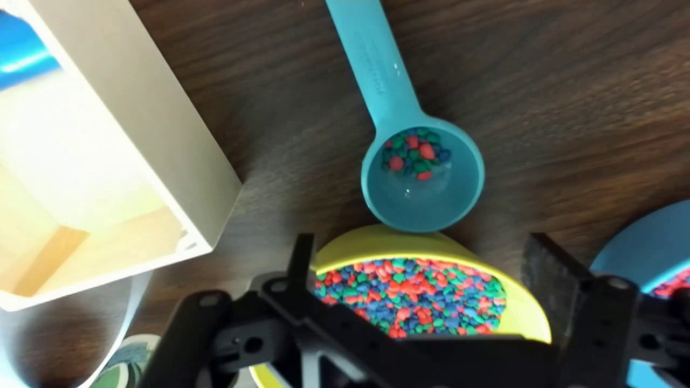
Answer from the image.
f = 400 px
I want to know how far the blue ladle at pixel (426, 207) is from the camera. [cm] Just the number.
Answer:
22.1
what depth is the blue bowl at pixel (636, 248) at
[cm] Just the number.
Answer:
22.4
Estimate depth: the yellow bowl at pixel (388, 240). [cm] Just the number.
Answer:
21.1
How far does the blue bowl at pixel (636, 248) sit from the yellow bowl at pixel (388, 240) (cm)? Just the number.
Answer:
14.2
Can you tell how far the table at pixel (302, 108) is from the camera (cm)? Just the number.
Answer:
21.6
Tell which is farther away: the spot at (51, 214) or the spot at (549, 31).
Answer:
spot at (51, 214)
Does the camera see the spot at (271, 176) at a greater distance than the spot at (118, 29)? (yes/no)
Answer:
yes
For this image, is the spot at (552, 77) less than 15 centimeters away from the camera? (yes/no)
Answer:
no
